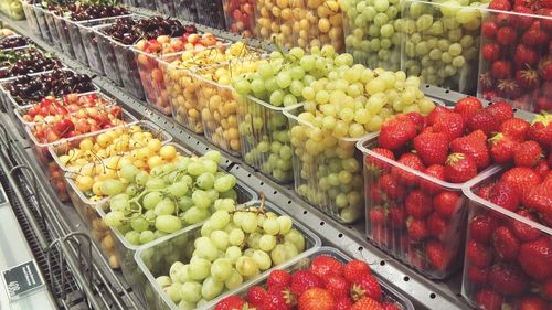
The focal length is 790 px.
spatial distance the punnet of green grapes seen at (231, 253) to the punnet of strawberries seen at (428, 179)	20 cm
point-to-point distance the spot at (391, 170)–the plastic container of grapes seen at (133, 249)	28 cm
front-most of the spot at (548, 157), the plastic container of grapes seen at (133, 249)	the spot at (548, 157)
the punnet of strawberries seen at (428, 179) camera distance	66 cm
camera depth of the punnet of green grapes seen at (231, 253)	74 cm
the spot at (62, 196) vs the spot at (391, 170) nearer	the spot at (391, 170)
